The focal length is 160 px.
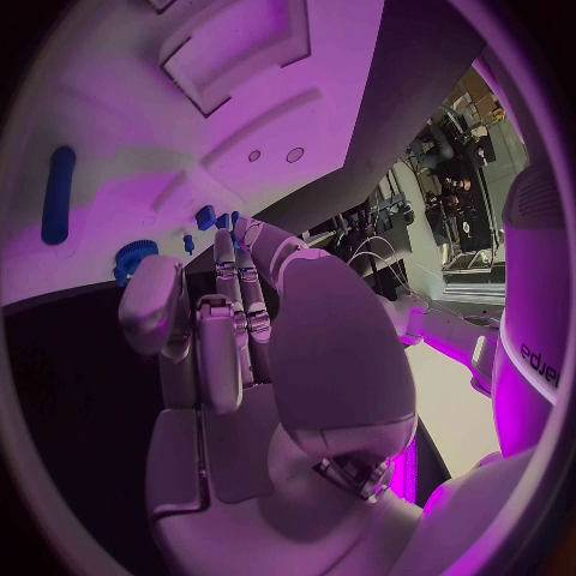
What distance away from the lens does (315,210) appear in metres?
0.44

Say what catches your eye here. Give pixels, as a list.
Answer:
- blue cylinder (57, 192)

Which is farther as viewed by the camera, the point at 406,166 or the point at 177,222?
the point at 406,166

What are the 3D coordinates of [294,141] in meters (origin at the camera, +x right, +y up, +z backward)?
(0.011, 0.119, -0.138)

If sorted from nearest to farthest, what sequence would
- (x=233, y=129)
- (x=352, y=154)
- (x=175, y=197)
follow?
(x=233, y=129)
(x=175, y=197)
(x=352, y=154)

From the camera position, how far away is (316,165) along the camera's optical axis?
20.6 cm

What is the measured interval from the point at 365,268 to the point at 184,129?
1.74 m

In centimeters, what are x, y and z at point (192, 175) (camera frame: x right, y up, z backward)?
(-8.4, 8.2, -12.1)

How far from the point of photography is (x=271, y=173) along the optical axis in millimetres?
179

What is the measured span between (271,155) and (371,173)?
31.3 centimetres

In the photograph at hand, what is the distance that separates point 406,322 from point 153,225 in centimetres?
53.0

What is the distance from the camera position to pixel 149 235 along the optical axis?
0.16 meters

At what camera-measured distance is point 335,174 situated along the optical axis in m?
0.27

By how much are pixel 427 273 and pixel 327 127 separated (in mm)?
3557

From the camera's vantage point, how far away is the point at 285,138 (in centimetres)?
13.0

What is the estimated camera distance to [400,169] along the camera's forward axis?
91.00 inches

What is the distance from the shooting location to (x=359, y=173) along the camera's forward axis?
0.998 ft

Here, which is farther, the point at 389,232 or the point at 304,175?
the point at 389,232
